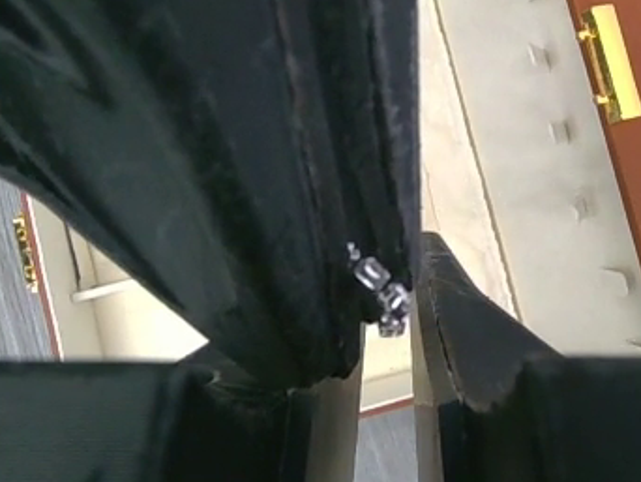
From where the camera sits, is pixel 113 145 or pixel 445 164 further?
pixel 445 164

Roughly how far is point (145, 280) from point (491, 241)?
0.259m

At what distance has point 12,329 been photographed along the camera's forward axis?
41.8 cm

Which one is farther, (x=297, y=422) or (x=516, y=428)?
(x=297, y=422)

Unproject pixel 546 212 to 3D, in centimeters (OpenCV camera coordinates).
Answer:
(8.2, -1.0, 26.0)

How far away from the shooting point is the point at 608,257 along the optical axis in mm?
230

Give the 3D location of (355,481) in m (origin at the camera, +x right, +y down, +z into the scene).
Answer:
(0.020, 0.130, 0.417)

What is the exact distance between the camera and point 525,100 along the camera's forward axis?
0.255 m

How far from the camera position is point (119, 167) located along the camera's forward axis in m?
0.054

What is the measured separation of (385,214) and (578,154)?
188 millimetres

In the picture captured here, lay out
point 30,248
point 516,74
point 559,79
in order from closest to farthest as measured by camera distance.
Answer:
point 559,79, point 516,74, point 30,248

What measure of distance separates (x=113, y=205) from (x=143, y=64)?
0.84 inches

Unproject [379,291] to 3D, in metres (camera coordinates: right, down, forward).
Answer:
(0.005, 0.004, 0.067)

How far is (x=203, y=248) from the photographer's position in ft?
0.182

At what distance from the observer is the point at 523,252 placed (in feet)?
0.949

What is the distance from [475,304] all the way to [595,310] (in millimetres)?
165

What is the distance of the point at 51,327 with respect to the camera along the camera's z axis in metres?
0.356

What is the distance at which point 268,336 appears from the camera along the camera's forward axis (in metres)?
0.066

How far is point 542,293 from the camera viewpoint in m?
0.283

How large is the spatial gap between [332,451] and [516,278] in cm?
21.8

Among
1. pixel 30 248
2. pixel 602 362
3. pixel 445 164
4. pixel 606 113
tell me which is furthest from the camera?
pixel 30 248

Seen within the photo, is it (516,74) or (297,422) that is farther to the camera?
(516,74)
